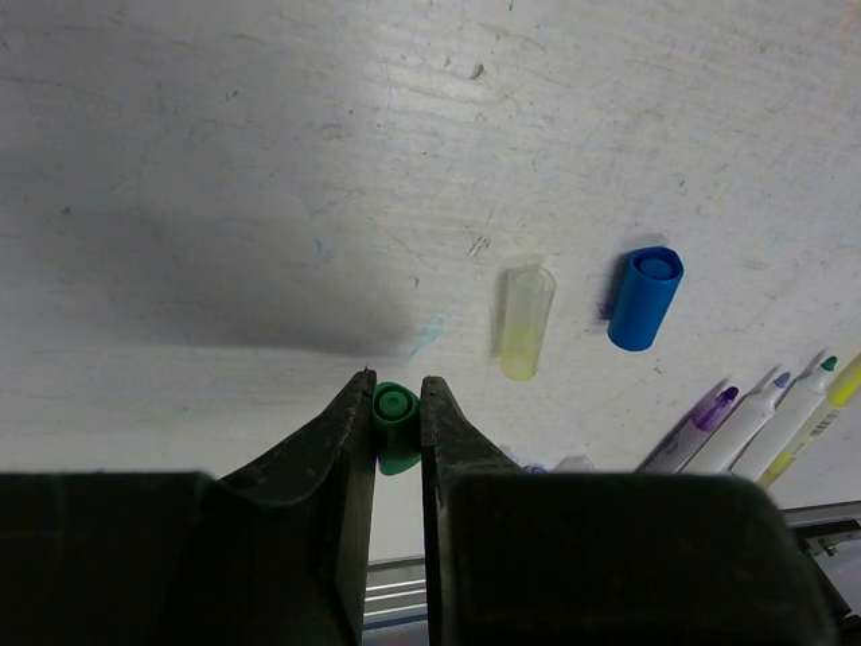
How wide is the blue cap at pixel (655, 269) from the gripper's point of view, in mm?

14 mm

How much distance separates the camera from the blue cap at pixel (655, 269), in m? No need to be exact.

0.15 m

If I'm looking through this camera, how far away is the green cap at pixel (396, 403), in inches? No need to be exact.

5 in

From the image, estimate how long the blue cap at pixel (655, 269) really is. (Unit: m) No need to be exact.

0.03 m

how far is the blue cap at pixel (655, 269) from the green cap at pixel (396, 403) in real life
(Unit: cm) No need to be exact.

8 cm

